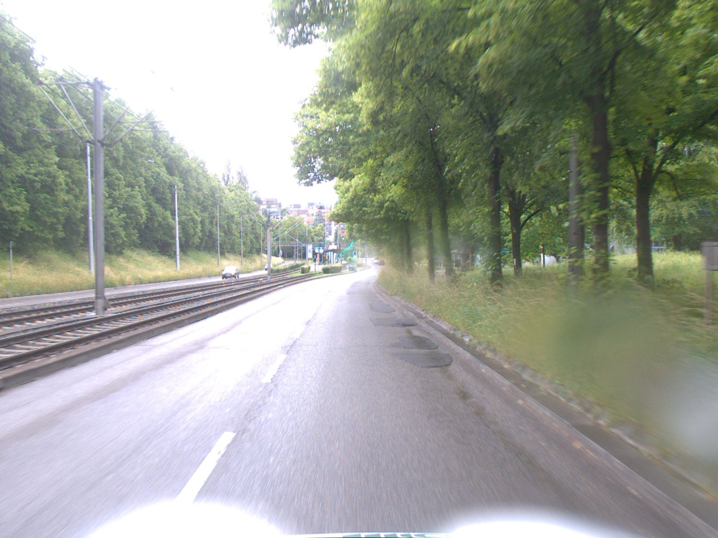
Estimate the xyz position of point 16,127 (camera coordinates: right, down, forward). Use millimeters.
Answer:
(-23255, -9144, 49231)

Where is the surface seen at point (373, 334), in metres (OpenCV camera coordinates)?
(0.34, 1.42, 16.48)

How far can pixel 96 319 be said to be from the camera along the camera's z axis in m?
21.6

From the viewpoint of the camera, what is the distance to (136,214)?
7194 cm

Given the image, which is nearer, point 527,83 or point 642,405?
point 642,405

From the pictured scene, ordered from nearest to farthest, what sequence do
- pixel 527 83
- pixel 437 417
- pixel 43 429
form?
pixel 43 429 < pixel 437 417 < pixel 527 83

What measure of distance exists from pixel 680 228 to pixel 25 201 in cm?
4831

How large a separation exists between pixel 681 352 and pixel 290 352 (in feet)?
27.2

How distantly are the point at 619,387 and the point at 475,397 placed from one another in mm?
2428

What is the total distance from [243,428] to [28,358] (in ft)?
20.6

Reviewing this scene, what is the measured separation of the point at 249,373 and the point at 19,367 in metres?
3.59

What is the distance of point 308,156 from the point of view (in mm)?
23946

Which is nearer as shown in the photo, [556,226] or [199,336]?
[199,336]

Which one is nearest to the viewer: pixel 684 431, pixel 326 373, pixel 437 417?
pixel 684 431

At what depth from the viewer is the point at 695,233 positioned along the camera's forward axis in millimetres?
65240

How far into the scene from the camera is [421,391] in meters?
9.06

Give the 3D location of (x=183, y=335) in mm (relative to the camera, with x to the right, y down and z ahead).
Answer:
(-3948, 1431, 16333)

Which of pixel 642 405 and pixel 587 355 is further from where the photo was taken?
pixel 587 355

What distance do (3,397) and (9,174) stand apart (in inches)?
1638

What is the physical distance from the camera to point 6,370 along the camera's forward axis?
35.7ft

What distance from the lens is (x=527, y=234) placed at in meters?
51.4

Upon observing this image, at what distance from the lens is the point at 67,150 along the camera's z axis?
58719mm

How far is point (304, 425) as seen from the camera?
7063 mm
